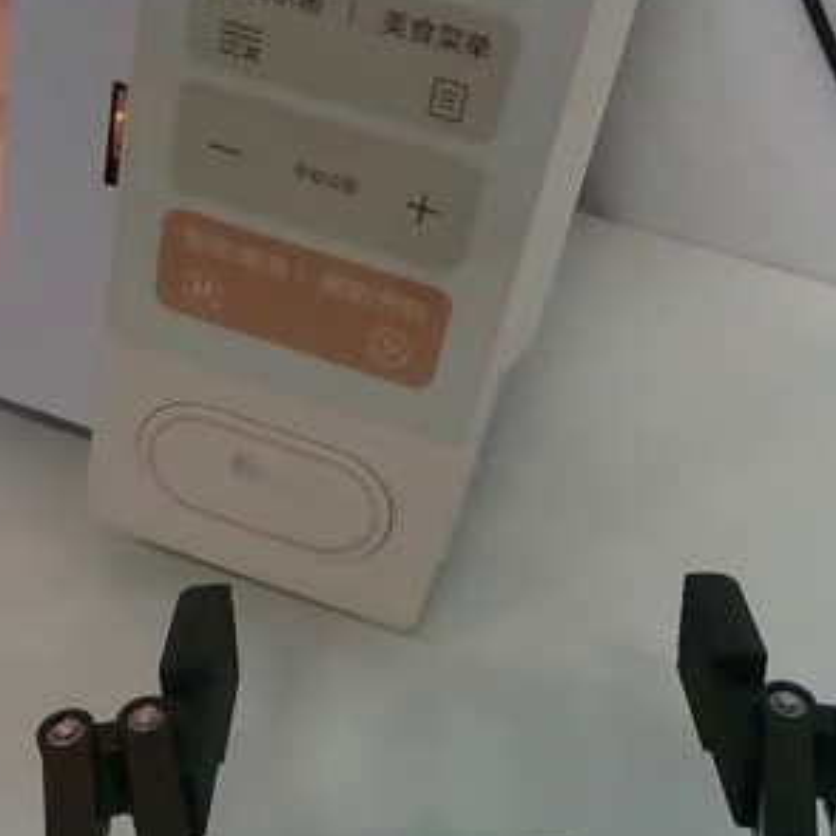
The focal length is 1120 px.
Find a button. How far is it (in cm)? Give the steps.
Pixel: (265, 479)
Edge pixels: (140, 437), (387, 524)
Size in the image = √((387 − 140)² + (524 − 437)²) = 262 px
Actual size ≈ 5.7 cm
Distance from the camera = focal length × actual size / size in the image = 1120 × 5.7 / 262 = 24.4 cm
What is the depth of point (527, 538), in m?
0.307
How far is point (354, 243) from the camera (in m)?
0.211
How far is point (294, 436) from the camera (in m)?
0.233
